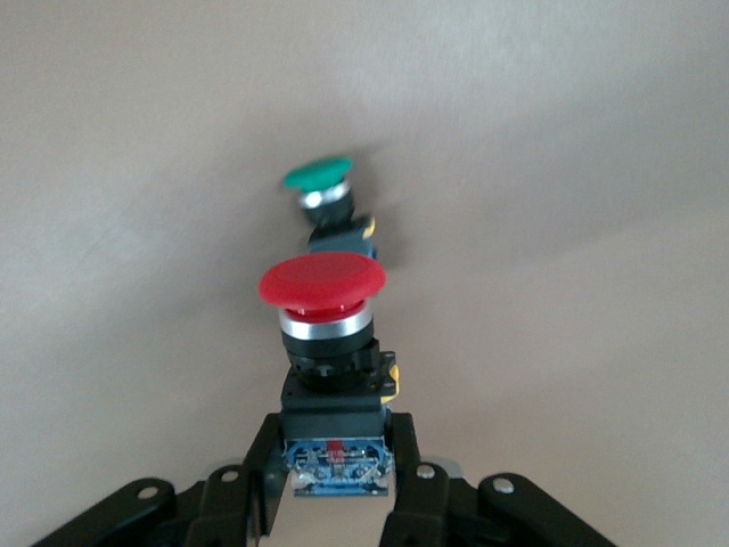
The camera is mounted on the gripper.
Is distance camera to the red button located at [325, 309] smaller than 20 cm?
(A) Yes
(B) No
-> (A) Yes
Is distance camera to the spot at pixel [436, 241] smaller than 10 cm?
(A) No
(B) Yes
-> (A) No
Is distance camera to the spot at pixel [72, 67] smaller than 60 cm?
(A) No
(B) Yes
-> (B) Yes
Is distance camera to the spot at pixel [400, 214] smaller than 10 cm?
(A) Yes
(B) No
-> (B) No
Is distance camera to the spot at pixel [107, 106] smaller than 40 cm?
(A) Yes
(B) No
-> (A) Yes
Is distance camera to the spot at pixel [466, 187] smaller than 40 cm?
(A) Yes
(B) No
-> (A) Yes
